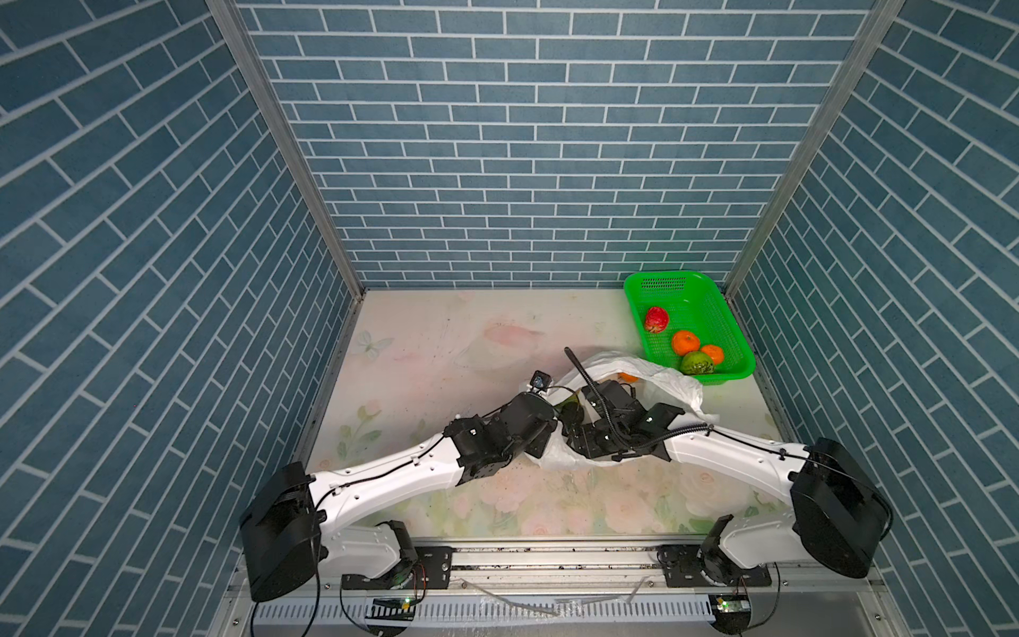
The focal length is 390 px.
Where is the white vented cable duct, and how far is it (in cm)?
(567, 611), 71.3 cm
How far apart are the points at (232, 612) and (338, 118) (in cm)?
100.6
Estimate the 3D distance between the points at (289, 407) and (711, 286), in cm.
115.7
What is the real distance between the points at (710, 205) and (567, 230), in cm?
38.8
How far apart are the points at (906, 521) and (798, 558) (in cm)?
35.8
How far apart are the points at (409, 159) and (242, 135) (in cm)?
33.0
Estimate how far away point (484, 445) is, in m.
0.558
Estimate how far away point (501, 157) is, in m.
0.942
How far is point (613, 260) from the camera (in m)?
1.188
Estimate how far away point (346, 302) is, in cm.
123.5
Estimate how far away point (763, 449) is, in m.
0.499
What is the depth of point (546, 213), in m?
1.059
